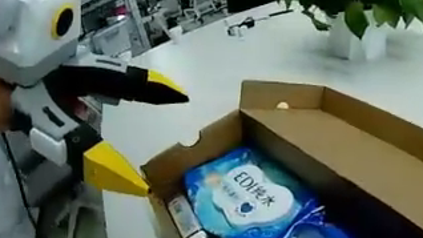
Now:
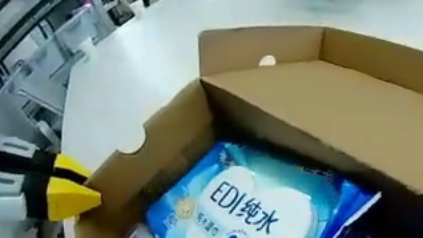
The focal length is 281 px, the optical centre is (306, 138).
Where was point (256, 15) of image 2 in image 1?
[279, 64]
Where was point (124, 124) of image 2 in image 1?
[164, 131]
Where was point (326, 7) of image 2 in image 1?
[336, 66]
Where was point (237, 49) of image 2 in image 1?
[264, 95]
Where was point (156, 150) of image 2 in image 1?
[205, 147]
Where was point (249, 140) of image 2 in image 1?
[264, 151]
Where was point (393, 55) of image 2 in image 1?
[366, 111]
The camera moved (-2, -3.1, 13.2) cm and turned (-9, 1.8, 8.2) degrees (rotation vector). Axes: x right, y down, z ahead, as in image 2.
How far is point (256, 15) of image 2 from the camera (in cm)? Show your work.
In image 1: (279, 64)
Lens distortion: too large to triangulate
Depth by eye: about 53.5 cm
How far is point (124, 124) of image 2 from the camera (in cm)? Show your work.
In image 1: (164, 131)
Lens distortion: too large to triangulate
Depth by eye: about 39.2 cm
